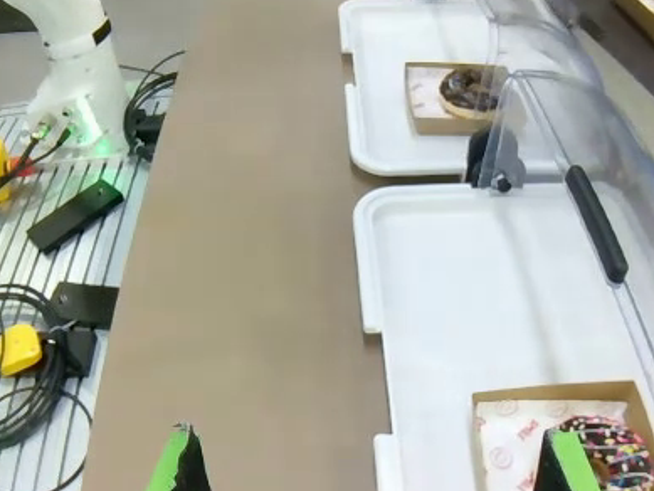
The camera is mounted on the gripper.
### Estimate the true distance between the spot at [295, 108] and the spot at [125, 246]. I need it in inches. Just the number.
12

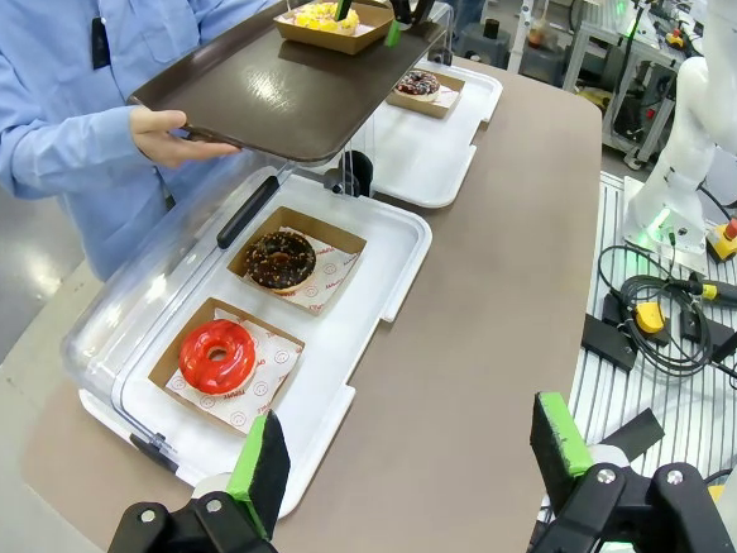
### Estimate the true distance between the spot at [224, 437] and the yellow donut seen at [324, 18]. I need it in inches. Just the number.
22

